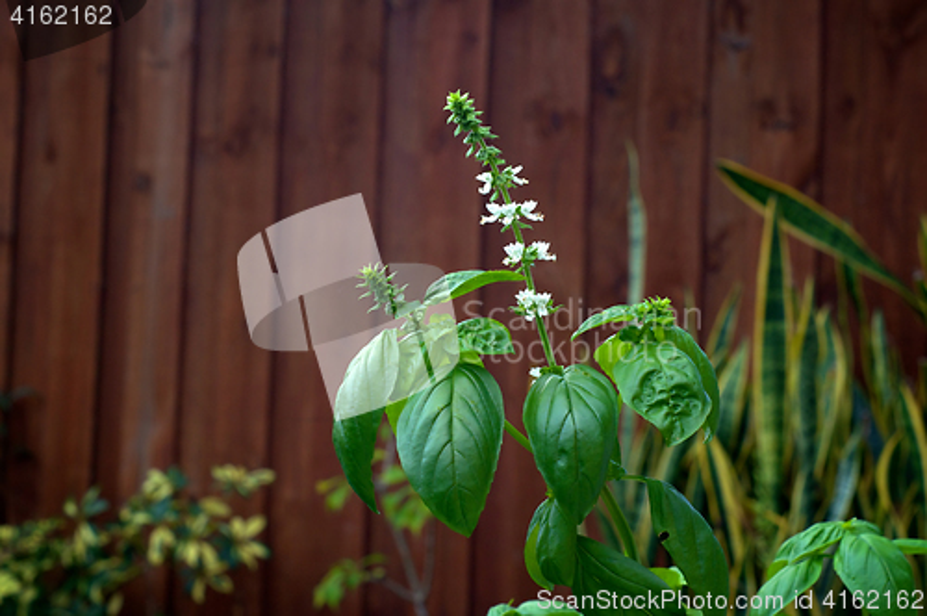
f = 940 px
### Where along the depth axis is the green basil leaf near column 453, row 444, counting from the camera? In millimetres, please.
roughly 405 millimeters

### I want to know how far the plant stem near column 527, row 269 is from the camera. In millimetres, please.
roughly 433 millimeters

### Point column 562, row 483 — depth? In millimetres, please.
roughly 401 millimeters

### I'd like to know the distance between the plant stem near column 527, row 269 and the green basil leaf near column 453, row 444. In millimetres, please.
roughly 88 millimeters

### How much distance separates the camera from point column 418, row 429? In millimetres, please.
roughly 411 millimeters

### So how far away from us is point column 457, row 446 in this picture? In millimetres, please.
roughly 405 millimeters

